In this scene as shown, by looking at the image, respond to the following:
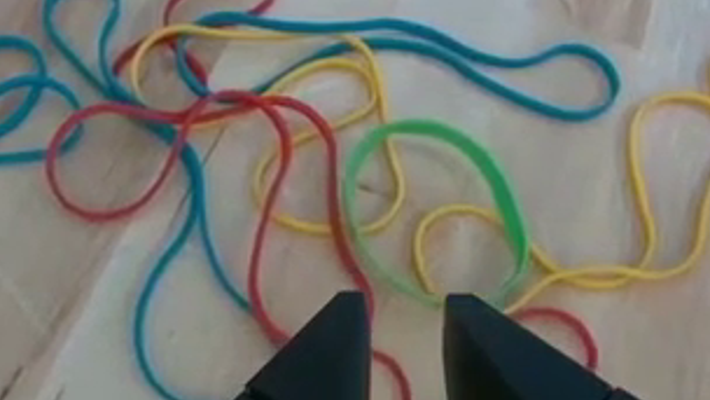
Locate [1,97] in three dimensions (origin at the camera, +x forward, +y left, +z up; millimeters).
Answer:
(225, 105, 31)

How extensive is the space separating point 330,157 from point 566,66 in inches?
3.63

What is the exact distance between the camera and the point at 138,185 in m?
0.221

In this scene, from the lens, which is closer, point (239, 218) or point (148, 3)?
point (239, 218)

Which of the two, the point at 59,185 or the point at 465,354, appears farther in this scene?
the point at 59,185

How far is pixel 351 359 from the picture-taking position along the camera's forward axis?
0.269ft

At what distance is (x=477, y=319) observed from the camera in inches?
3.80

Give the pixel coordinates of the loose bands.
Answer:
[288,139]

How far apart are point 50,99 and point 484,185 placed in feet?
0.443

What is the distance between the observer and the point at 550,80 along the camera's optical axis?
26.0cm

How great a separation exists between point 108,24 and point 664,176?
0.613 feet

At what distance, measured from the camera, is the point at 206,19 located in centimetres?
24.5

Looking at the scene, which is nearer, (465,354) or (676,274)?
(465,354)

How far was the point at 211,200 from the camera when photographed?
0.730 ft

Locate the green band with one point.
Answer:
[430,204]

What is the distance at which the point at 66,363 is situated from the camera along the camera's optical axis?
197 millimetres

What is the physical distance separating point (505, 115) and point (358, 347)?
17.8cm

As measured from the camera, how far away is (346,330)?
0.296 feet

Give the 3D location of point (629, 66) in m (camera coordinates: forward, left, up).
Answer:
(0.268, -0.097, 0.047)
